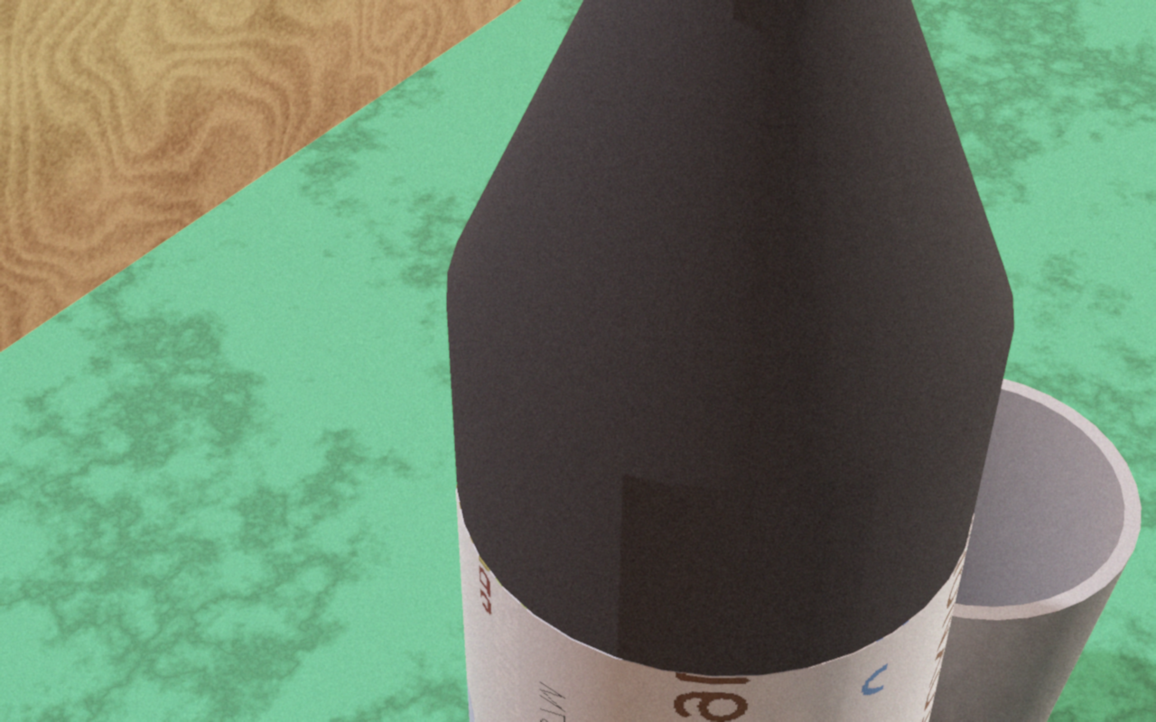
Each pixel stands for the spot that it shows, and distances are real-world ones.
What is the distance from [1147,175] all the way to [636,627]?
0.387 meters

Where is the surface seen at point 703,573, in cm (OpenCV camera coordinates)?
(1.6, 2.7, 23.0)

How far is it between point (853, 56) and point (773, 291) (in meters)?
0.028

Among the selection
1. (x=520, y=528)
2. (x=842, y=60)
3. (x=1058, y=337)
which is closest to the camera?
(x=842, y=60)

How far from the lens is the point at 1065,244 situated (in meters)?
0.550

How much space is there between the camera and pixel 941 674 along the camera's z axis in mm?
344

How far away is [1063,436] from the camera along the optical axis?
369 millimetres

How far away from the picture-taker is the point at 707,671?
0.796 feet

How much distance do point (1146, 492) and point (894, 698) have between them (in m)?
0.236

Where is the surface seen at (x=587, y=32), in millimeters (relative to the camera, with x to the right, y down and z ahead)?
(1, -39, 215)

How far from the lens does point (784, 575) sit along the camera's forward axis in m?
0.230

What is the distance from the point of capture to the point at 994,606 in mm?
402

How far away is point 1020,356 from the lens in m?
0.513

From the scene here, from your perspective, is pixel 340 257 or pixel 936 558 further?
pixel 340 257

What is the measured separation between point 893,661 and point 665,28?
9.9 centimetres

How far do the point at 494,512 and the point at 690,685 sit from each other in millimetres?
35

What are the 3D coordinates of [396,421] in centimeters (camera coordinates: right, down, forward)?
(-4.9, 1.6, 49.2)

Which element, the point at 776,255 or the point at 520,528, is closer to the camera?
the point at 776,255

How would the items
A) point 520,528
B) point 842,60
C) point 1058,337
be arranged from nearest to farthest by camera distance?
1. point 842,60
2. point 520,528
3. point 1058,337

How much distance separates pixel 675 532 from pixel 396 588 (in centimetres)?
23.4

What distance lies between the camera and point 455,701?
1.393 ft

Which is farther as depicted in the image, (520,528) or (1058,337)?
(1058,337)

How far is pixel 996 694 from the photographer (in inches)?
13.74
